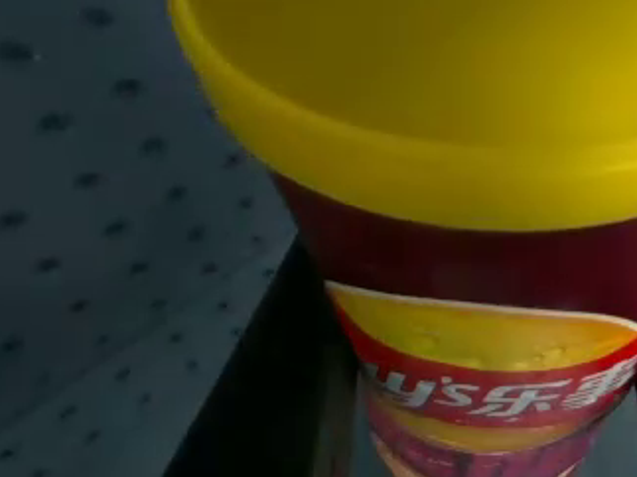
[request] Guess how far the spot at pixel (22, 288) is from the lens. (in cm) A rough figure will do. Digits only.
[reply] 26
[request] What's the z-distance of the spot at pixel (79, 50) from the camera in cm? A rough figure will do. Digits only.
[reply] 22
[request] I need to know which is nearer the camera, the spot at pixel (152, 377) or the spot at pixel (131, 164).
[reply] spot at pixel (131, 164)
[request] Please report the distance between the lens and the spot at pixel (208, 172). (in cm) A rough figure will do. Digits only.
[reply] 28
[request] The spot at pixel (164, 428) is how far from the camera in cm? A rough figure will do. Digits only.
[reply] 32
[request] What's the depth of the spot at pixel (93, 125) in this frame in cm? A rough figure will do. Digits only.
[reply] 24
